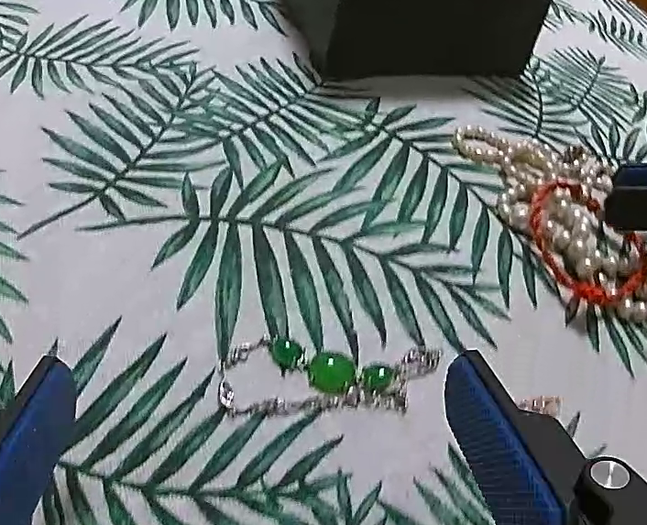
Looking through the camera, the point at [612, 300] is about 0.205m away.
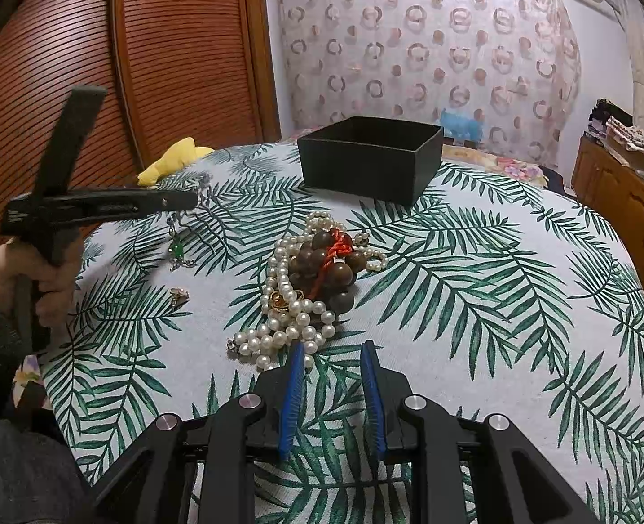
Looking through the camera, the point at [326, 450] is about 0.106m away.
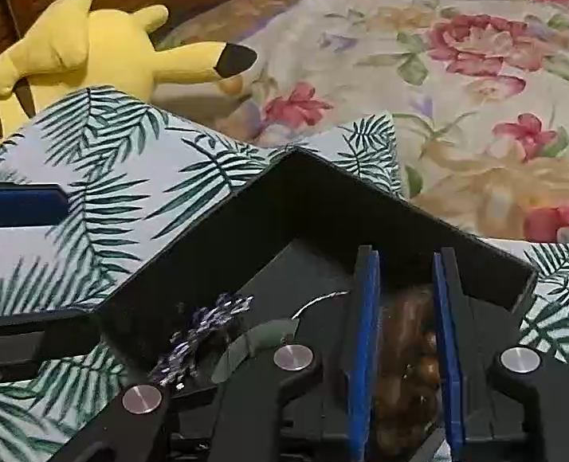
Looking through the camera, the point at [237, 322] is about 0.222m away.
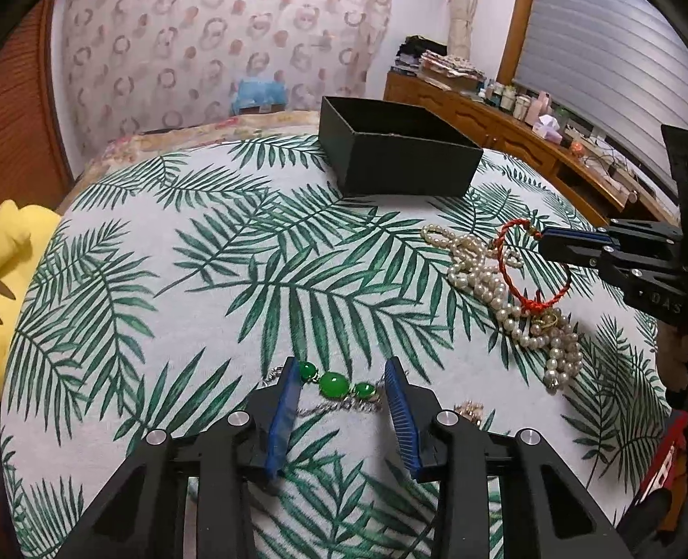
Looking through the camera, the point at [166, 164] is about 0.248m away.
